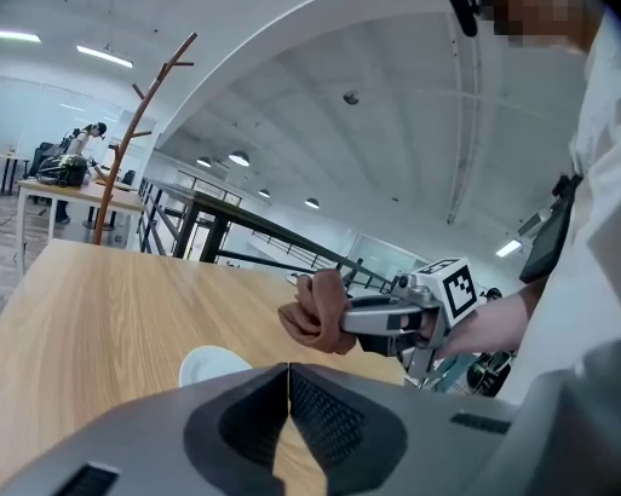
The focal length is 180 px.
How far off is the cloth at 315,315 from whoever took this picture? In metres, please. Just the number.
0.180
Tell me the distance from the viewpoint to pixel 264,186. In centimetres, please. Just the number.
676.7
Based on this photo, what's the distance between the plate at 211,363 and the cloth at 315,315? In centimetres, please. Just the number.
19.6
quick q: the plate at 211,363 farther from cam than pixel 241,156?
No
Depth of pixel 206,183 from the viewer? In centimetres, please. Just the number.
610.2
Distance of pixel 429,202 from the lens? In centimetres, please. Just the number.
474.7
